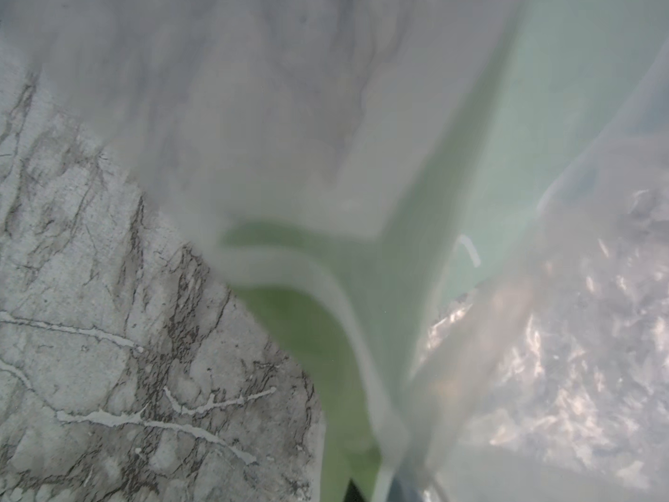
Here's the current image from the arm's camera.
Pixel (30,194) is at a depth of 0.27 m.
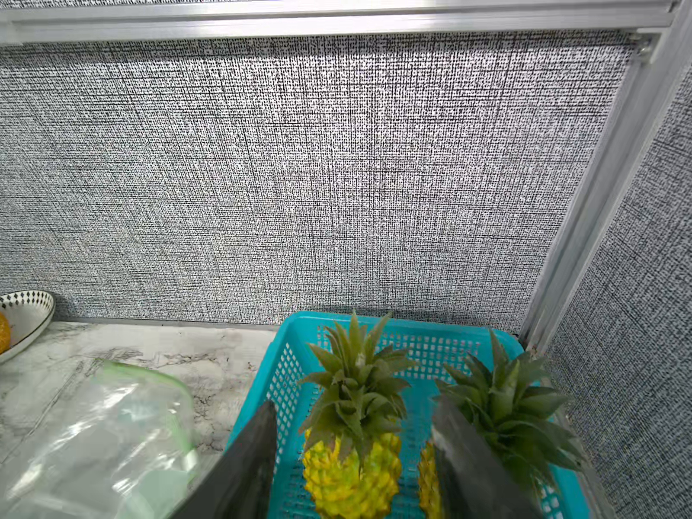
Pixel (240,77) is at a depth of 0.39 m.
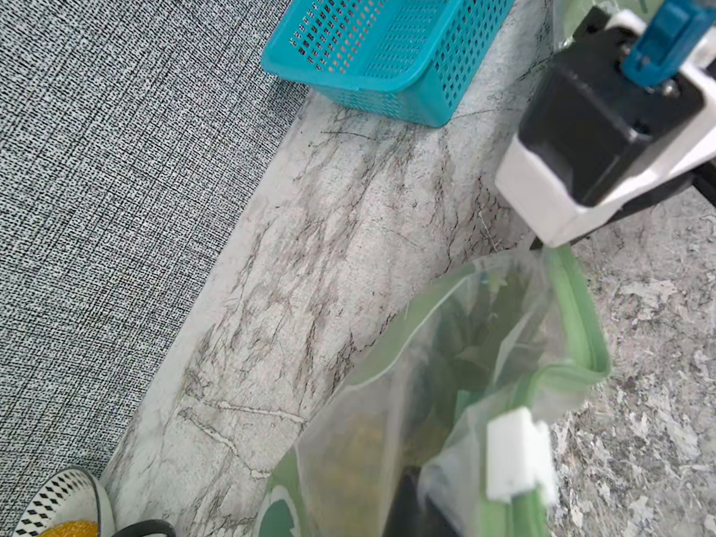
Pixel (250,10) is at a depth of 0.60 m.
